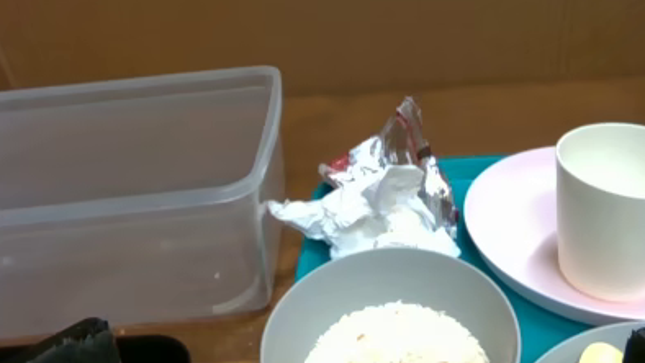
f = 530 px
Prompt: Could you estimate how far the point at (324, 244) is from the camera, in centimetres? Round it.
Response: I'd estimate 36 cm.

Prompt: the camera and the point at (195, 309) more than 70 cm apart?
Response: No

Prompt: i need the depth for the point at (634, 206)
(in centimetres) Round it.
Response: The point at (634, 206) sits about 24 cm away.

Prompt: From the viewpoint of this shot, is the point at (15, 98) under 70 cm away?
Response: Yes

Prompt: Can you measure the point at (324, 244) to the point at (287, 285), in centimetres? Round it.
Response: Roughly 4 cm.

